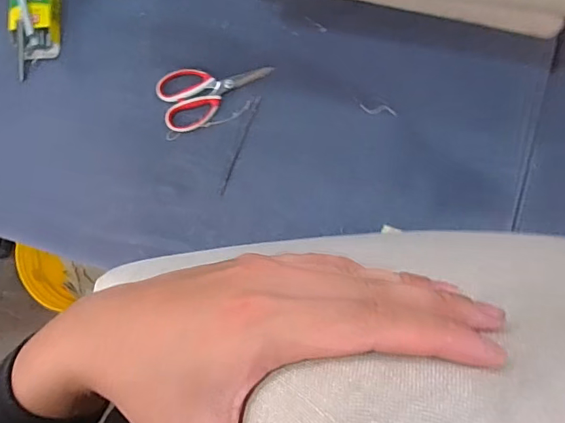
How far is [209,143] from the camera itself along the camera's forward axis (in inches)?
28.00

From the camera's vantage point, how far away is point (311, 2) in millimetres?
696

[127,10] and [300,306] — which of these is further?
[127,10]

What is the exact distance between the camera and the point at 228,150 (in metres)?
0.711

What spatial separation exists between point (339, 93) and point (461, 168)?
0.703 feet

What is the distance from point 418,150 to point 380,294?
54.4 cm

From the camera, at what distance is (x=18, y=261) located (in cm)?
113.2

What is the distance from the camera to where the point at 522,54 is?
693 mm

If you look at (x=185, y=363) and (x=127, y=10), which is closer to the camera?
(x=185, y=363)

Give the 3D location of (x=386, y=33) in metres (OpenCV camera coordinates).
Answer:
(0.156, -0.273, 0.689)

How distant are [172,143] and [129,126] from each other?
83mm

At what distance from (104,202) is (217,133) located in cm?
23.0

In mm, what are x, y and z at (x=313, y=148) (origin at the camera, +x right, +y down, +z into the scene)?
(45, -101, 706)

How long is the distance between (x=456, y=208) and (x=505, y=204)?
6.6 centimetres

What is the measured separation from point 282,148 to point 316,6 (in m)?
0.228

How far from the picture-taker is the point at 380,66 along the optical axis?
695 millimetres

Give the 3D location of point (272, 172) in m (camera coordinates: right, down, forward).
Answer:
(-0.019, -0.063, 0.708)

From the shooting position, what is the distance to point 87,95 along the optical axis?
73.2 cm

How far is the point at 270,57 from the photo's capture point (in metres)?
0.711

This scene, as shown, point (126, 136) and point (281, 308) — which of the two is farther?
point (126, 136)

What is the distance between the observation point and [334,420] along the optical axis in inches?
6.29
